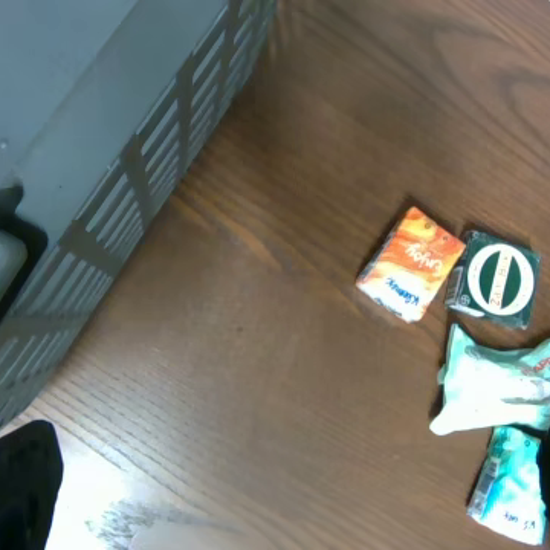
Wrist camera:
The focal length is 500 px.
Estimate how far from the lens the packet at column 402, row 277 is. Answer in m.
0.368 m from the camera.

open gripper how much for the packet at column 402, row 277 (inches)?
2.0 in, roughly.

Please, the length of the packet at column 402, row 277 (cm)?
It's 7.4 cm long.

